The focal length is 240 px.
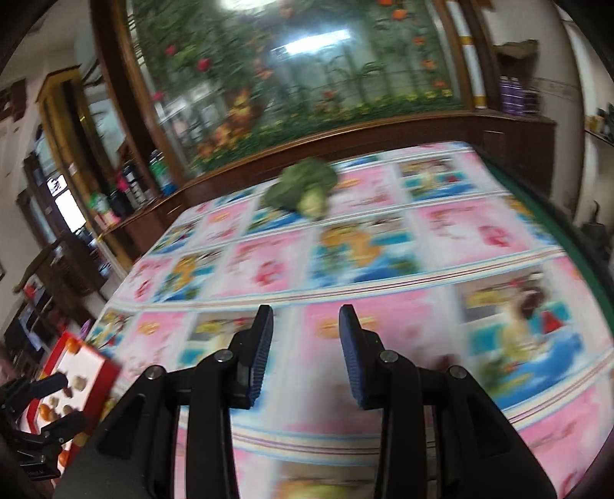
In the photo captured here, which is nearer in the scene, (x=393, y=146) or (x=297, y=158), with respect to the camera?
(x=393, y=146)

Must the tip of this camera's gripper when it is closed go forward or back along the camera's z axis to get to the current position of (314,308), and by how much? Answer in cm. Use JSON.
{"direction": "forward", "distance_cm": 9.8}

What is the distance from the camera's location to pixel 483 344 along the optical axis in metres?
0.134

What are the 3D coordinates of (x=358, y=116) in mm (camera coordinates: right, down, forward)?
(275, -689, 1024)

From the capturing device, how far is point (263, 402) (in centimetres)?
16.2

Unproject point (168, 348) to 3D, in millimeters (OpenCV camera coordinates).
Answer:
(-168, 118, 240)

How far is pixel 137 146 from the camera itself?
1.172 m

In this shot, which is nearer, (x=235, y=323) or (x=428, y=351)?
(x=428, y=351)

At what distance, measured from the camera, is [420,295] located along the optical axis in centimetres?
19.6

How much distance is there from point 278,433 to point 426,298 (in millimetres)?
168

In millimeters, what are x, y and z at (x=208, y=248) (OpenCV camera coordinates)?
(-177, -8, 413)

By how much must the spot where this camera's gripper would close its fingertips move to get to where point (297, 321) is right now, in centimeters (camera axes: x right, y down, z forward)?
(-0.8, 2.9, 9.2)

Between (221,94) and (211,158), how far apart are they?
0.397 m

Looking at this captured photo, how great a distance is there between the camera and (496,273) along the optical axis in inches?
6.90

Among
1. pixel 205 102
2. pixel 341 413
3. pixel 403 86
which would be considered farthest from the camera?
pixel 205 102

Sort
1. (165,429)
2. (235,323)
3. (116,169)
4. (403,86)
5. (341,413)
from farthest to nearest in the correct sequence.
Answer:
(116,169) > (403,86) > (235,323) > (341,413) > (165,429)

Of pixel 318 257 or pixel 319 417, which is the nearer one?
pixel 319 417

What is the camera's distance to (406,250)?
24.8 centimetres

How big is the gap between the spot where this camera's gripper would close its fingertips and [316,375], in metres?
0.074

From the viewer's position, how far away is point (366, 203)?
35.9 cm

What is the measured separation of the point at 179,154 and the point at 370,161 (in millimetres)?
1326

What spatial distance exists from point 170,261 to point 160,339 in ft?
0.707

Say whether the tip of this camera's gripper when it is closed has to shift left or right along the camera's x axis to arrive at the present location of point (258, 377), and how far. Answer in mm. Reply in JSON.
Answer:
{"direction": "left", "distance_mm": 17}

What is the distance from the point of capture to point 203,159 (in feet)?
4.161

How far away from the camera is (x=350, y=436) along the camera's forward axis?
12.3 cm

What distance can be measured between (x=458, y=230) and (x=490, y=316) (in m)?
0.127

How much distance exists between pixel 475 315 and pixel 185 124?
5.097ft
